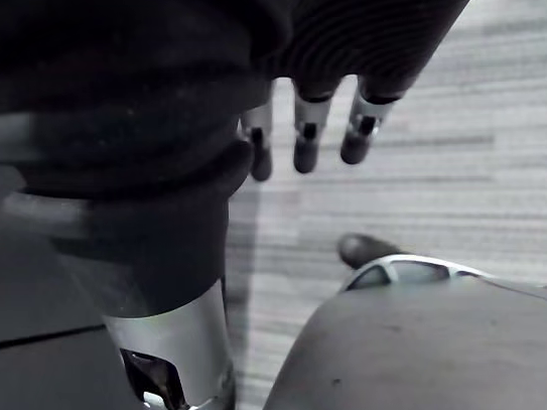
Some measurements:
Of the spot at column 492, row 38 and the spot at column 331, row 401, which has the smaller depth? spot at column 331, row 401
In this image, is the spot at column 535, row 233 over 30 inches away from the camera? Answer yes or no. no
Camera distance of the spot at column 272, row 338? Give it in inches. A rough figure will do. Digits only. 23
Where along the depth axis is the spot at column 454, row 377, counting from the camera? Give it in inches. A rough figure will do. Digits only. 3
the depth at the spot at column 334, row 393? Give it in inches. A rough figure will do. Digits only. 3
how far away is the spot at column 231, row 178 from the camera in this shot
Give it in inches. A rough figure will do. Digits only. 3
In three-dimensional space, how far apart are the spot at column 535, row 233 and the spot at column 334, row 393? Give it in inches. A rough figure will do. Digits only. 23
